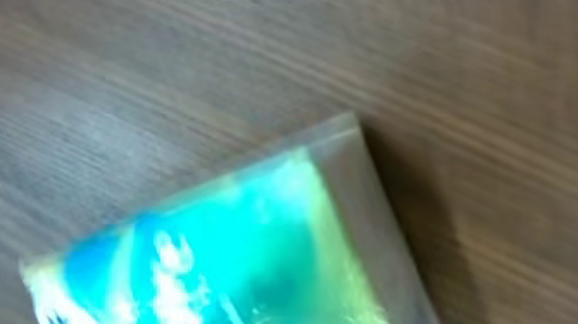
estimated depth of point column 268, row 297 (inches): 4
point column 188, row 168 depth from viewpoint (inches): 5
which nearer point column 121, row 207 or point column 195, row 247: point column 195, row 247
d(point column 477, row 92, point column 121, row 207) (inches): 3
